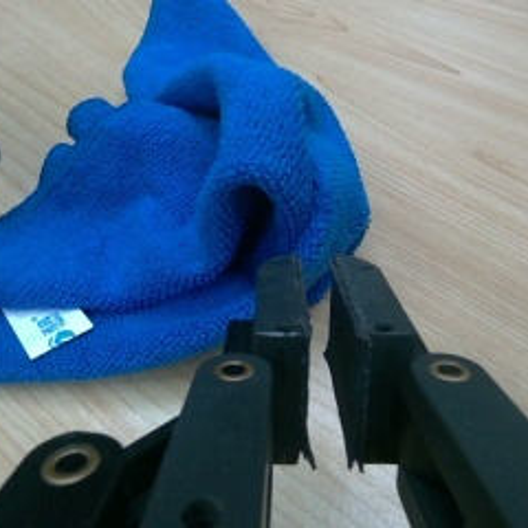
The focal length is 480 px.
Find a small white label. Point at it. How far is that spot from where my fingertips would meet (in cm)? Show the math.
Where the fingertips would meet: at (311, 291), depth ≈ 11.2 cm
Small white label: at (47, 328), depth ≈ 14.7 cm
Ahead = object depth - fingertip depth = 14.7 - 11.2 = 3.5 cm
Right of the fingertips ≈ -7.9 cm
Down from the fingertips ≈ 1.4 cm
Straight-line distance = √(ahead² + right² + down²) = √(3.5² + (-7.9)² + 1.4²) = 8.8 cm
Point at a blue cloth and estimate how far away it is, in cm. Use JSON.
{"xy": [115, 229], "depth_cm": 16.8}
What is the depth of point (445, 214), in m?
0.193
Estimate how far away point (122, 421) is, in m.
0.144
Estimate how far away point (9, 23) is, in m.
0.294
